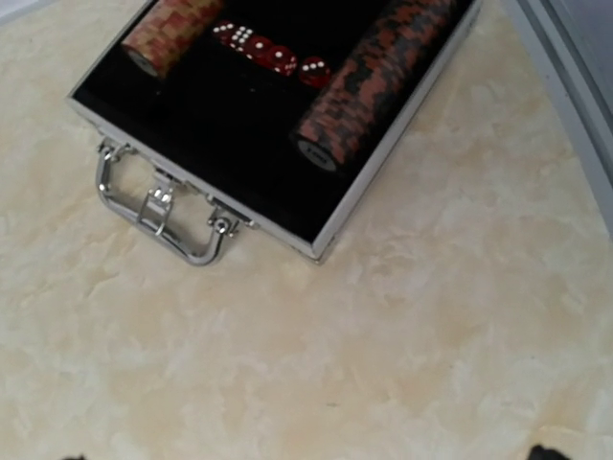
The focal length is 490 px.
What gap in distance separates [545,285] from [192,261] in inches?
8.23

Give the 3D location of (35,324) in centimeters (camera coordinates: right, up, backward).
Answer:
(-17.7, -6.2, -29.8)

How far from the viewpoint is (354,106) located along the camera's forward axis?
26.3 cm

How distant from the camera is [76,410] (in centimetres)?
27.8

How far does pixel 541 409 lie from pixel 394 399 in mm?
83

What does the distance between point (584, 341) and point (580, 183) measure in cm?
9.7

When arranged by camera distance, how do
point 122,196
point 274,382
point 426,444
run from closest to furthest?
point 426,444
point 274,382
point 122,196

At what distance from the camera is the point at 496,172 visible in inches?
11.29

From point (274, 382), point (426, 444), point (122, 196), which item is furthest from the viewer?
point (122, 196)

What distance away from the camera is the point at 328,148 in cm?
25.7

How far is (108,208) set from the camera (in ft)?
1.013

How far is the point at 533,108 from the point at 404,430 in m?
0.216

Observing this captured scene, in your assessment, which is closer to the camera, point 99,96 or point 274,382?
point 274,382

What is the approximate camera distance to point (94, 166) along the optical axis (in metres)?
0.327

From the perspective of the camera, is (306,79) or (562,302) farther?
(306,79)

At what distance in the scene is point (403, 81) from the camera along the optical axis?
0.901ft

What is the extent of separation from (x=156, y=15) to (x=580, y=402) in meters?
0.352

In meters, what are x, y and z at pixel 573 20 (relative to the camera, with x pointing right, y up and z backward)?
(0.199, 0.154, -0.314)

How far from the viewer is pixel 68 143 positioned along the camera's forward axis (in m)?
0.337

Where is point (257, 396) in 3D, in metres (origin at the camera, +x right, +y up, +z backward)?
(-0.025, -0.093, -0.267)

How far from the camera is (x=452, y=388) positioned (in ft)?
0.834

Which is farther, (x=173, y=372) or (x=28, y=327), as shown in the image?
(x=28, y=327)

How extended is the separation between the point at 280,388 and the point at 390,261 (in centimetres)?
9.6
